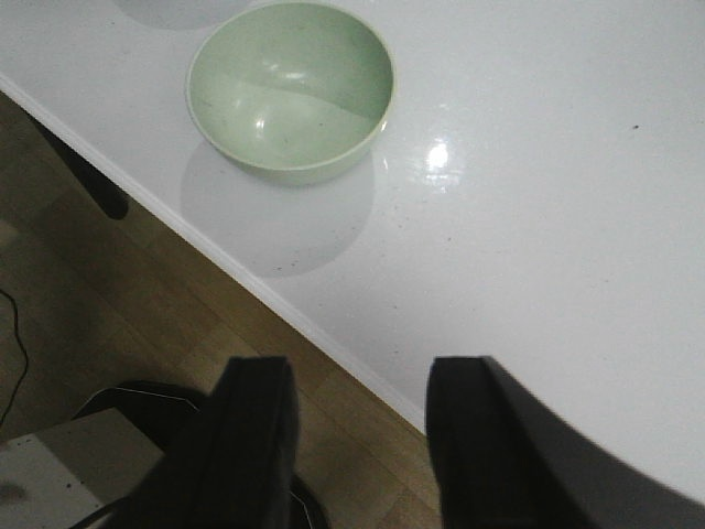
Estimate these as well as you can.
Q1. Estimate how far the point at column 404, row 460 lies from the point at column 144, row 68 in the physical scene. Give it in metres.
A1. approx 0.867 metres

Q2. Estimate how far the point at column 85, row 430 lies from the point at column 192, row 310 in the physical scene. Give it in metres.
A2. approx 0.400 metres

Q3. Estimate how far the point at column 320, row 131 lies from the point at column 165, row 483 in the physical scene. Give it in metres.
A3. approx 0.344 metres

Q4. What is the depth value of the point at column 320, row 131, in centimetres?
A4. Approximately 40.0 centimetres.

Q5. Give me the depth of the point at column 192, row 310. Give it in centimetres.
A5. The depth is 115.7 centimetres.

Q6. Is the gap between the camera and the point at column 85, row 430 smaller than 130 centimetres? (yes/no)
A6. yes

